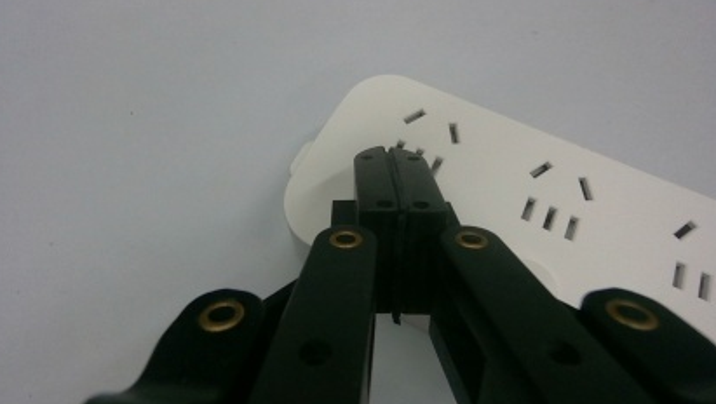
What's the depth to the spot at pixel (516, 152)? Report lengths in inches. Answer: 4.6 in.
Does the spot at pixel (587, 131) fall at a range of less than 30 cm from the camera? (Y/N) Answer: Y.
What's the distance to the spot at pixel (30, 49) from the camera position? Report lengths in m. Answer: 0.181 m.
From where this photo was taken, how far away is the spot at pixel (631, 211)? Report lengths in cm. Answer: 10.9 cm.
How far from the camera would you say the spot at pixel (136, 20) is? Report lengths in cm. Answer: 18.9 cm.
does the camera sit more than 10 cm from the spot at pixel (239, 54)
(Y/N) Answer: Y.
